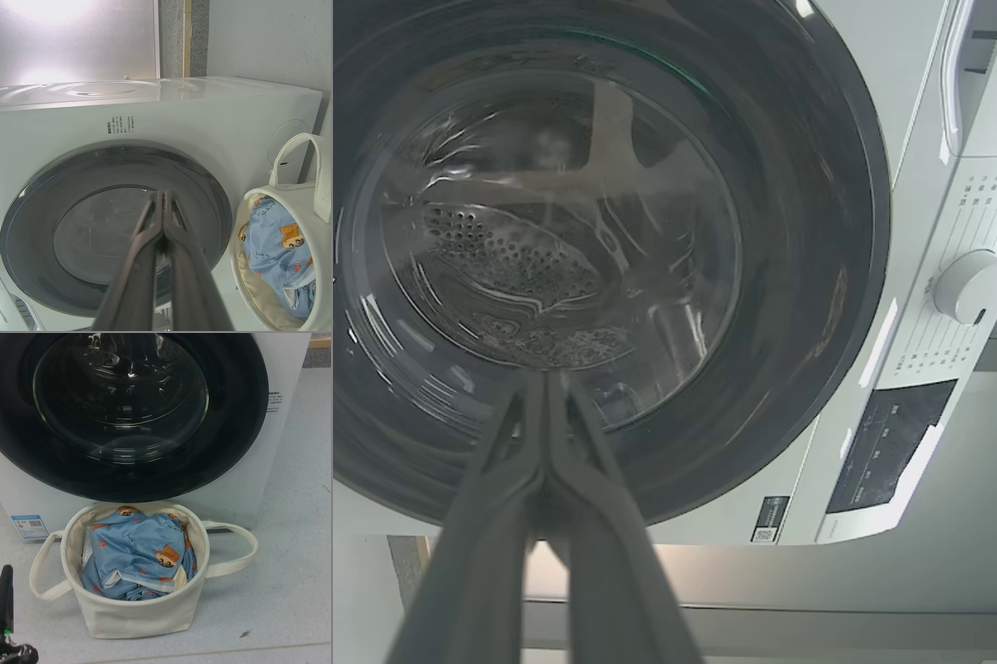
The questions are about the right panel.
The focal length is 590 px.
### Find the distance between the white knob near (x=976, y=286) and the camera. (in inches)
19.6

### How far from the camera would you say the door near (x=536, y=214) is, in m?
0.458

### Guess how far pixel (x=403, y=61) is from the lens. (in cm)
34.3

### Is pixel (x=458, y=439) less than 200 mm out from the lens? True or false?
False

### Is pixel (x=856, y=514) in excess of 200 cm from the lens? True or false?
False

